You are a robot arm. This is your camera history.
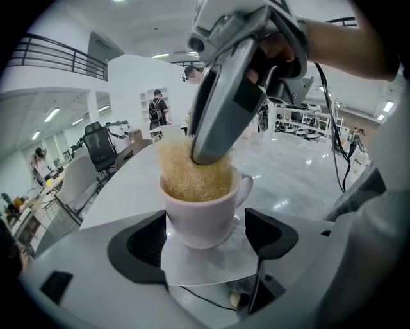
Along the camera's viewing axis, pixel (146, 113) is two hundred sixty-one centimetres out.
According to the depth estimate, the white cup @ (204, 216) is seven centimetres from the camera.
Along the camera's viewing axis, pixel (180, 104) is two hundred seventy-nine centimetres out.
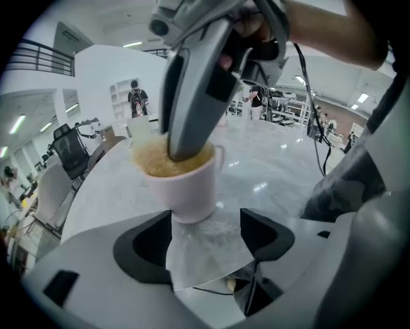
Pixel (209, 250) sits nine centimetres from the camera.
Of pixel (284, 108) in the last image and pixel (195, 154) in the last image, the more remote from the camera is pixel (284, 108) in the last image.
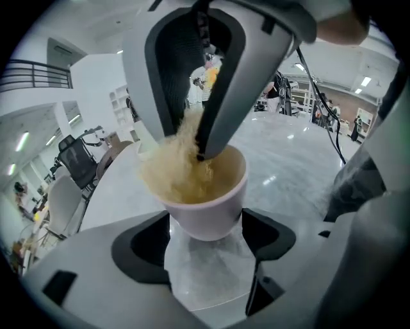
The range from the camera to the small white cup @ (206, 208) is five centimetres.
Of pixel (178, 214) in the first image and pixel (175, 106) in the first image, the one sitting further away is pixel (175, 106) in the first image.
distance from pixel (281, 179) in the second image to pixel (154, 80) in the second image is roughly three hundred fifty-seven centimetres
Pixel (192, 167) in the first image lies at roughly nine centimetres from the camera.
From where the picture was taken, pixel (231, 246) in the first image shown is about ten centimetres away.
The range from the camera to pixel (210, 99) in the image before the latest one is six centimetres.
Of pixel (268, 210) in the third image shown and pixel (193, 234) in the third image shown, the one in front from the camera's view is pixel (193, 234) in the third image shown.
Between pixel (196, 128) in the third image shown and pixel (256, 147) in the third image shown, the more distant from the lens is pixel (256, 147) in the third image shown.
